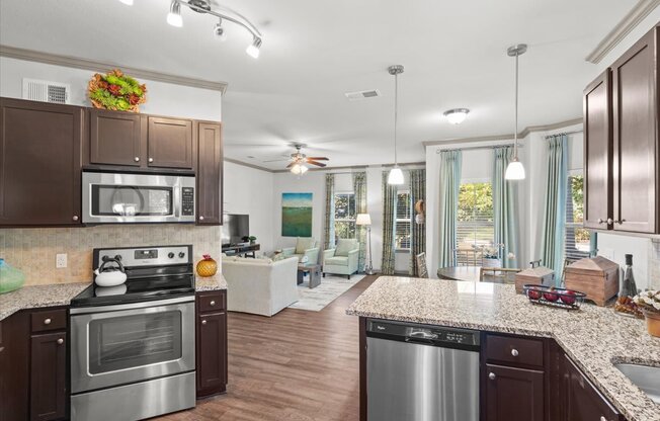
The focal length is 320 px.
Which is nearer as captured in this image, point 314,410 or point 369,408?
point 369,408

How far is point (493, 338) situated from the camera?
1689 mm

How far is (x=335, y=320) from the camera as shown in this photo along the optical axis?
4516 millimetres

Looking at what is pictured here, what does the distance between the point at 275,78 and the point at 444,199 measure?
3565 mm

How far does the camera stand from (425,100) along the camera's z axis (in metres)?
3.63

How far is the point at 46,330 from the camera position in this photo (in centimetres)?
211

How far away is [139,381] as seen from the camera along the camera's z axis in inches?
90.4

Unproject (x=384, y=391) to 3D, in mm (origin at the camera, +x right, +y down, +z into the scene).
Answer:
(318, 1062, 1878)

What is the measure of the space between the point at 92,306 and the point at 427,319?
7.21ft

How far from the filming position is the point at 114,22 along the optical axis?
2152 mm

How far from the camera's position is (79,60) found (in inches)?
104

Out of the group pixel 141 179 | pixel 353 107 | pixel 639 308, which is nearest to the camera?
pixel 639 308

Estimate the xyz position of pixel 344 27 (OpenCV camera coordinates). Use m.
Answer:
(0.10, -1.27, 2.22)

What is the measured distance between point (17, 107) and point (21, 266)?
1.23 metres

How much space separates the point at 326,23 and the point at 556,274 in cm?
434

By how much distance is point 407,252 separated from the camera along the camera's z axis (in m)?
7.95

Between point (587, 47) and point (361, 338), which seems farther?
point (587, 47)

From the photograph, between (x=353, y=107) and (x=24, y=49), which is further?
(x=353, y=107)

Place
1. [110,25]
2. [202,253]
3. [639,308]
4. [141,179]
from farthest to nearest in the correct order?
[202,253]
[141,179]
[110,25]
[639,308]

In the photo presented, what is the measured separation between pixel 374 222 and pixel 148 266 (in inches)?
243

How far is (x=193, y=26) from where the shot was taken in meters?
2.20

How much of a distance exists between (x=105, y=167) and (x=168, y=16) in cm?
140

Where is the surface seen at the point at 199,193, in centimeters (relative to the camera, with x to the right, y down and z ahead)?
(-114, -15, 280)
